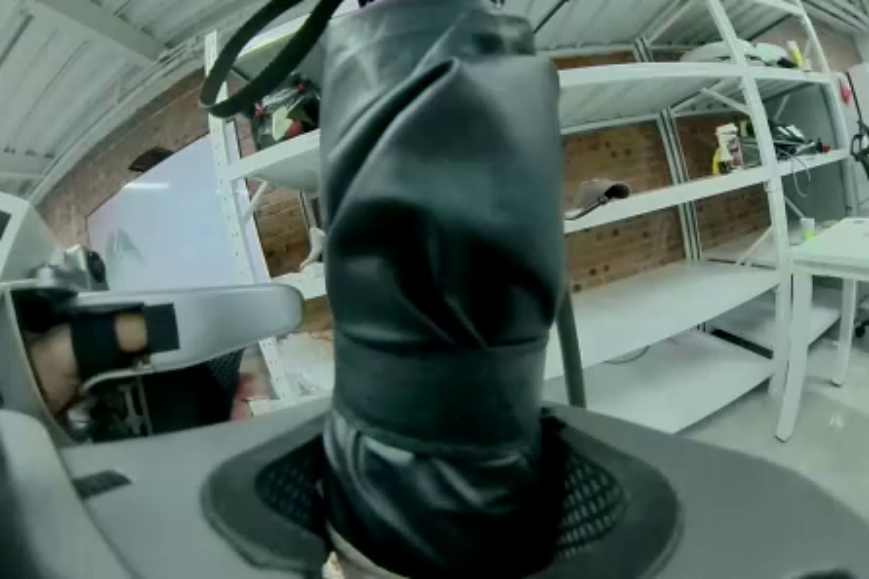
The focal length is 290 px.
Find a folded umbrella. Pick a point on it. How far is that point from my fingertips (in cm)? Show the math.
Where the fingertips would meet: at (428, 399), depth ≈ 10.7 cm
Folded umbrella: at (439, 258), depth ≈ 6.6 cm
Forward = object depth - fingertip depth = 6.6 - 10.7 = -4.1 cm
Right of the fingertips ≈ 0.5 cm
Down from the fingertips ≈ -5.4 cm
Distance = sqrt(forward^2 + right^2 + down^2) = sqrt((-4.1)^2 + 0.5^2 + (-5.4)^2) = 6.8 cm
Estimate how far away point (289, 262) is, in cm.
149.2
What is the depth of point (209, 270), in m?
0.967
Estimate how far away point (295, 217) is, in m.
1.466
